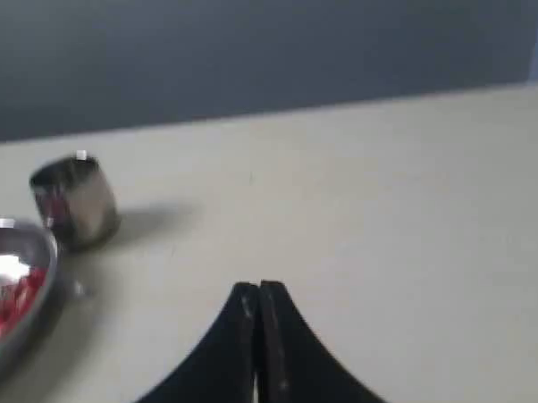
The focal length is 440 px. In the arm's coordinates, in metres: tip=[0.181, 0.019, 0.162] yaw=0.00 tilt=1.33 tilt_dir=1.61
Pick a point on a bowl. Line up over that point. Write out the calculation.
Bowl: at (27, 316)
Going straight down, the gripper lands: below the picture
Error right in the picture ≈ -0.204 m
Error up in the picture ≈ 0.149 m
Picture right, in the arm's axes = (cos(yaw), sin(yaw)) = (cos(0.00), sin(0.00)) = (1.000, 0.000)
Picture up, in the arm's axes = (-sin(yaw), cos(yaw)) = (0.000, 1.000)
Move = error right × picture right + error up × picture up = -0.204 × (1.000, 0.000) + 0.149 × (0.000, 1.000) = (-0.204, 0.149) m
Goal = tip + move = (0.181, 0.019) + (-0.204, 0.149) = (-0.023, 0.168) m
Distance to move = √((-0.204)² + 0.149²) = 0.253 m
Lined up already (within 0.02 m)? 0.253 ≥ 0.02, so no
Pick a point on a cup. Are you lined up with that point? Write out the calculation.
Cup: at (74, 201)
Going straight down, the gripper lands: below the picture
Error right in the picture ≈ -0.204 m
Error up in the picture ≈ 0.276 m
Picture right, in the arm's axes = (cos(yaw), sin(yaw)) = (cos(0.00), sin(0.00)) = (1.000, 0.000)
Picture up, in the arm's axes = (-sin(yaw), cos(yaw)) = (0.000, 1.000)
Move = error right × picture right + error up × picture up = -0.204 × (1.000, 0.000) + 0.276 × (0.000, 1.000) = (-0.204, 0.276) m
Goal = tip + move = (0.181, 0.019) + (-0.204, 0.276) = (-0.023, 0.295) m
Distance to move = √((-0.204)² + 0.276²) = 0.343 m
Lined up (within 0.02 m)? 0.343 ≥ 0.02, so no
